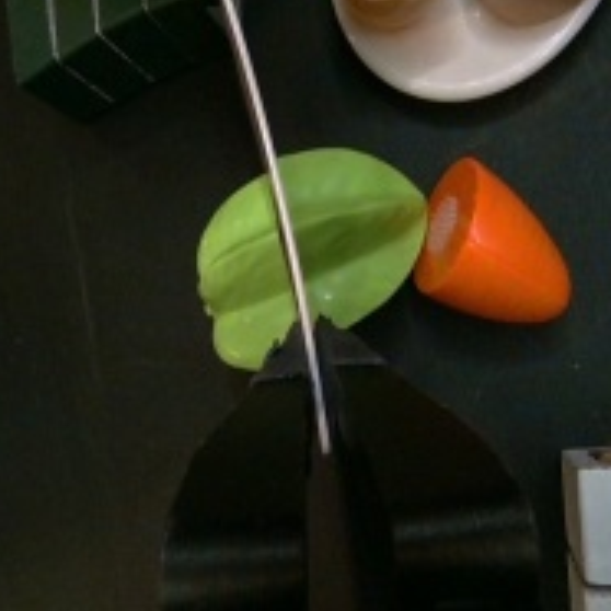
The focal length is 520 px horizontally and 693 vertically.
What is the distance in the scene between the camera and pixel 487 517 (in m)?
0.074

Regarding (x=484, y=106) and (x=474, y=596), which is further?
(x=484, y=106)

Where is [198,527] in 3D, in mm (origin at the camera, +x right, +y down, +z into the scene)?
(-15, 24, 72)

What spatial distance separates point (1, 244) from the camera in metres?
0.244

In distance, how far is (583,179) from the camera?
0.162 meters

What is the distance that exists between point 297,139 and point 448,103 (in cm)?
5.5

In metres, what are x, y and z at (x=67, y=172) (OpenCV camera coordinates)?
(-0.108, -0.045, 0.233)

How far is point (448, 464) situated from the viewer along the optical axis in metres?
0.086

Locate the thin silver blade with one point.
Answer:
(284, 225)

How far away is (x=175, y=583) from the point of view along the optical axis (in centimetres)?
7.0

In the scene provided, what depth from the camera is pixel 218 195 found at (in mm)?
206

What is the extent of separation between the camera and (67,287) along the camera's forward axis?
22.9cm

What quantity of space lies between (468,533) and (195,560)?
0.126 ft

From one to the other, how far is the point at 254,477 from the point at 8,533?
0.675 ft

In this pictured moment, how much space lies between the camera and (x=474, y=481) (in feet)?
0.267

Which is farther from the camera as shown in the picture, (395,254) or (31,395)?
(31,395)

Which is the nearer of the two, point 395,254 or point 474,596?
point 474,596

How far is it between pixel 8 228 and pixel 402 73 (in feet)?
0.622
